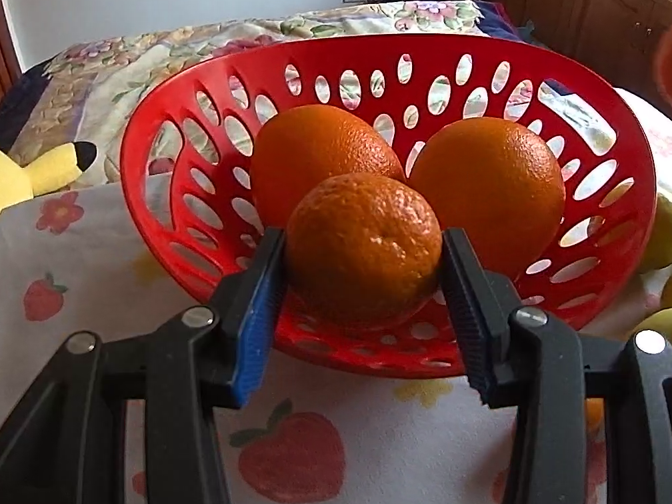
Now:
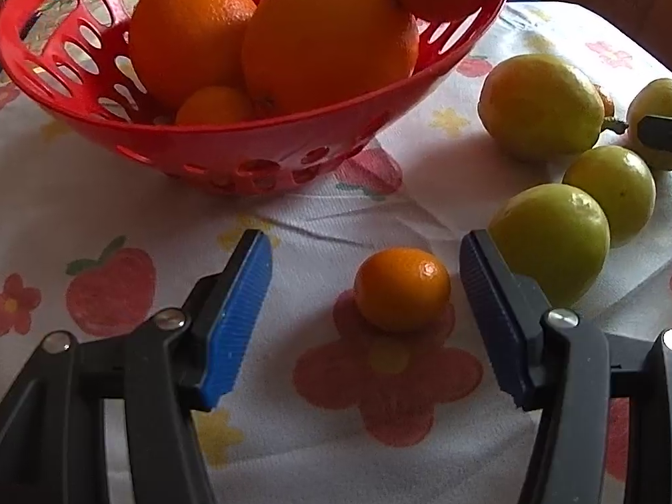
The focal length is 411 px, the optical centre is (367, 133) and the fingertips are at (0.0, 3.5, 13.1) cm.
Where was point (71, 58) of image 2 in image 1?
[195, 215]
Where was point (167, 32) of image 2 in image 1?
[300, 178]
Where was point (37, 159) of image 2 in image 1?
[134, 307]
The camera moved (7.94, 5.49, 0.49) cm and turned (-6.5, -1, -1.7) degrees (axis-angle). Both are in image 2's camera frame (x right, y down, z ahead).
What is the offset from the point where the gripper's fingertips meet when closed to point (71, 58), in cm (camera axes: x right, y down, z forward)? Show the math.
Match in image 1: (195, 215)
Lens distortion: too large to triangulate
Depth ≈ 17.1 cm
Right of the camera ≈ -15.4 cm
Down from the camera ≈ -3.9 cm
Offset = (right, down, depth) − fingertips = (-15.4, -3.9, 17.1) − (0.0, 3.5, 13.1) = (-15.4, -7.4, 4.0) cm
Is that point where the fingertips would close? no
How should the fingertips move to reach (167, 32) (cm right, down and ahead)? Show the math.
Match in image 1: (300, 178)
Lens distortion: too large to triangulate
Depth ≈ 18.2 cm
Right of the camera ≈ -9.9 cm
Down from the camera ≈ -5.0 cm
Offset = (right, down, depth) − fingertips = (-9.9, -5.0, 18.2) − (0.0, 3.5, 13.1) = (-9.9, -8.5, 5.1) cm
Is that point where the fingertips would close? no
